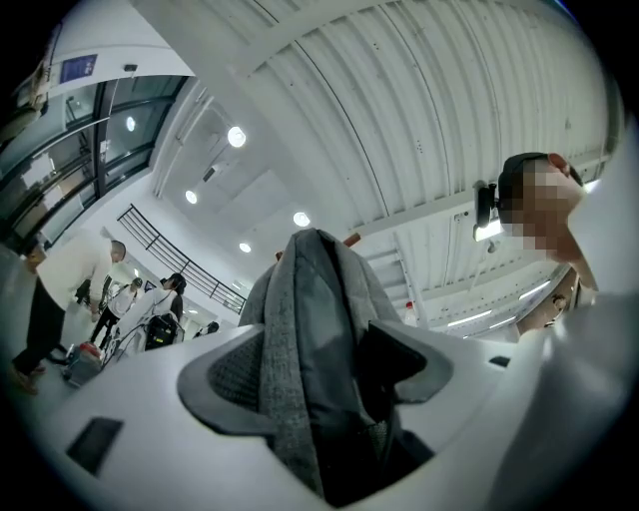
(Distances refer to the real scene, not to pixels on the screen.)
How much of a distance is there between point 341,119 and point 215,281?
6335 millimetres

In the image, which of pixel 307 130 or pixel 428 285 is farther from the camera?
pixel 428 285

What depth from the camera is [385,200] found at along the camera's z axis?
1.439m

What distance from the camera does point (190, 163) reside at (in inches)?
126.91

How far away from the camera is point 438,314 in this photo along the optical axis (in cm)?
331.5

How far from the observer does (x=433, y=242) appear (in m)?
1.735

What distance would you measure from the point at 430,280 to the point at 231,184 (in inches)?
213.91

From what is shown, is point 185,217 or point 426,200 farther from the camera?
point 185,217

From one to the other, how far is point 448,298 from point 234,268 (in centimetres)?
728.2

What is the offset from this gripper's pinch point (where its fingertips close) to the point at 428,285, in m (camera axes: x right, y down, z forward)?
(2.087, 0.589, 2.385)

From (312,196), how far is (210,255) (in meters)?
5.783

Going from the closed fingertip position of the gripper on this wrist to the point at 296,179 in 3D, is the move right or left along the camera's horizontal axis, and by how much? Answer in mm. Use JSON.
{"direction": "left", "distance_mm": 206}

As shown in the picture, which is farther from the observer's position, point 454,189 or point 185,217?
point 185,217

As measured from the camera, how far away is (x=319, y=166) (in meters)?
1.283

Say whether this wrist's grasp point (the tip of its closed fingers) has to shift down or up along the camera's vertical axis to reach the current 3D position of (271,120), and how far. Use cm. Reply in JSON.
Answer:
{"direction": "up", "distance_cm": 102.9}

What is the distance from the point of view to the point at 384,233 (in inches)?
61.12

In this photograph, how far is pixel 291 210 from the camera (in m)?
4.153

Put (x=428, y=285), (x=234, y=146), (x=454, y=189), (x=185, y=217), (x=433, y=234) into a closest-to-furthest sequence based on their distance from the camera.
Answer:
1. (x=454, y=189)
2. (x=433, y=234)
3. (x=428, y=285)
4. (x=234, y=146)
5. (x=185, y=217)

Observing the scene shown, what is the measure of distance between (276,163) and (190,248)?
18.568 ft

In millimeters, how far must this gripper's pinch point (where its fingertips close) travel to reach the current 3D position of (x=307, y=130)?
1444

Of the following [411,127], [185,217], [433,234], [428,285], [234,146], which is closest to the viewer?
[411,127]

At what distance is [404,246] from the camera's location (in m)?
1.875

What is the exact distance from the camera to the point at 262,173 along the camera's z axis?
3.503 metres

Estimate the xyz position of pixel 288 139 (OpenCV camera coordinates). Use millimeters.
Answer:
(-264, -943, 1060)

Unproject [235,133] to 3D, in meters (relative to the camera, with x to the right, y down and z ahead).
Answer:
(-1.951, -2.758, 2.646)

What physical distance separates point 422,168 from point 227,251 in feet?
22.780

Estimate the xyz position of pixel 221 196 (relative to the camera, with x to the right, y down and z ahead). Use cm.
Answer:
(-312.3, -179.5, 409.9)
